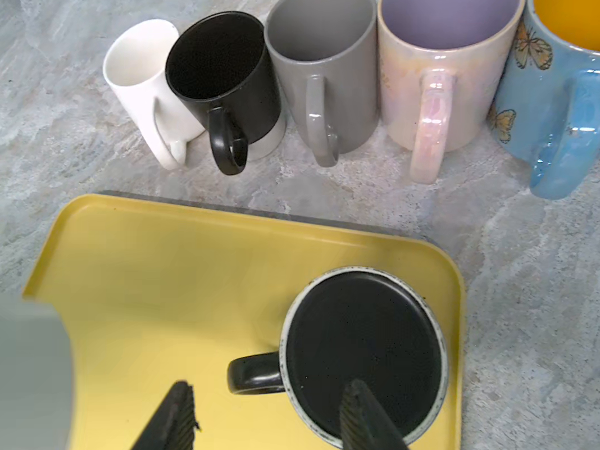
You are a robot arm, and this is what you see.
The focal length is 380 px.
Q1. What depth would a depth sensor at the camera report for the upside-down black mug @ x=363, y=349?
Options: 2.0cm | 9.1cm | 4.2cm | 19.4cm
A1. 19.4cm

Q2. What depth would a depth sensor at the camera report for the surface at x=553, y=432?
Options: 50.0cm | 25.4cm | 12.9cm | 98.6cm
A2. 25.4cm

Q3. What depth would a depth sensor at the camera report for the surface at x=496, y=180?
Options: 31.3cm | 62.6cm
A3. 31.3cm

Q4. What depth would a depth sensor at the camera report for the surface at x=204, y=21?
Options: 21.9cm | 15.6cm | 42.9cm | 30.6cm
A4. 30.6cm

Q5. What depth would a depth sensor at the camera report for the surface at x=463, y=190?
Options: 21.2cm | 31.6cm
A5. 31.6cm

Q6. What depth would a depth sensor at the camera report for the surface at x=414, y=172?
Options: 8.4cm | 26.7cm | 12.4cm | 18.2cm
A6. 26.7cm

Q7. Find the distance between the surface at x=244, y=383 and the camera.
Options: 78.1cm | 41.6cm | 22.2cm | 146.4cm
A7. 22.2cm

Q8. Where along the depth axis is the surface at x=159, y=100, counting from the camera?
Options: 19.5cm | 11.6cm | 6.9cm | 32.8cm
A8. 32.8cm

